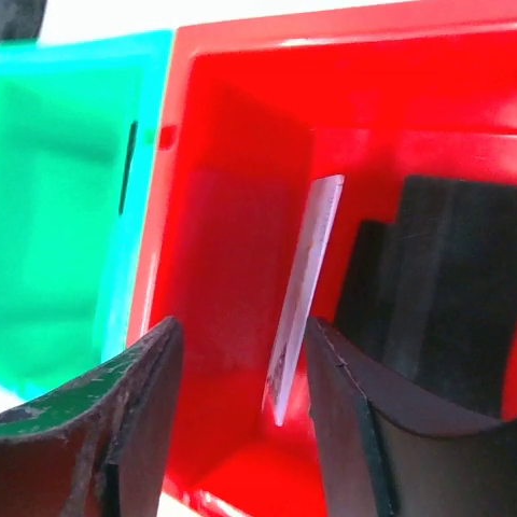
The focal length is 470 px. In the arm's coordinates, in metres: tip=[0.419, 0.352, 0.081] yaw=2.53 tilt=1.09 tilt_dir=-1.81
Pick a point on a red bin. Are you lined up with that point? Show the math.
Red bin: pixel (365, 105)
Spot straight below the gripper: (321, 322)
Error right in the image ≈ 0.032 m
Error up in the image ≈ 0.076 m
Image right, in the arm's axes = (cos(yaw), sin(yaw)) = (cos(2.53), sin(2.53)) = (-0.819, 0.574)
Image up, in the arm's axes = (-sin(yaw), cos(yaw)) = (-0.574, -0.819)
Move = error right × image right + error up × image up = 0.032 × (-0.819, 0.574) + 0.076 × (-0.574, -0.819) = (-0.070, -0.044) m
New position = tip + move = (0.419, 0.352) + (-0.070, -0.044) = (0.349, 0.308) m
Distance to move = √((-0.070)² + (-0.044)²) = 0.083 m
Lined up (within 0.02 m)? 0.083 ≥ 0.02, so no
